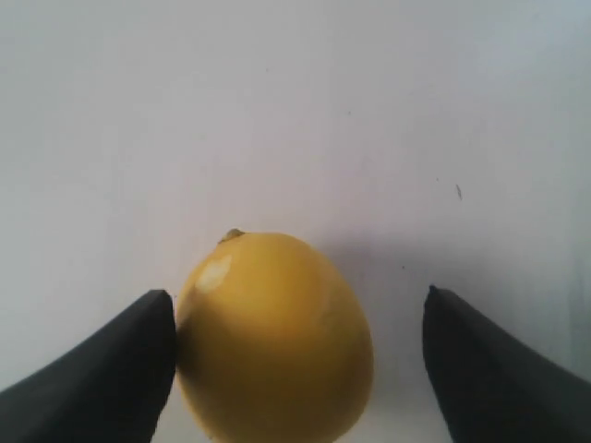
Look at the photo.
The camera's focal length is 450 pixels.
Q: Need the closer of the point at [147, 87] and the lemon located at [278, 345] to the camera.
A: the lemon located at [278, 345]
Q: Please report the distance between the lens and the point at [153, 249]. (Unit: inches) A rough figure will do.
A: 6 in
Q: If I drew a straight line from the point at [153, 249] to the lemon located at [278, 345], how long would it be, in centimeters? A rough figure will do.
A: 7 cm
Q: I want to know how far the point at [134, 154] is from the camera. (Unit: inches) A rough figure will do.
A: 6 in
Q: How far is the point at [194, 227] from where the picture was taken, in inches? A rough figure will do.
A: 6 in
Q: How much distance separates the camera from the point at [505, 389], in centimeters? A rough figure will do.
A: 8 cm
